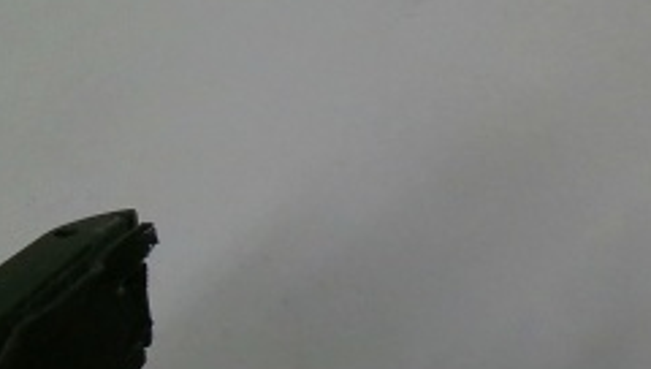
sensor-to-surface at (340, 137) distance (cm) = 18.1
the surface at (497, 348) camera distance (cm) = 14.2
camera depth of the surface at (264, 302) (cm) = 16.0
the surface at (584, 145) depth (from camera) (cm) = 16.4
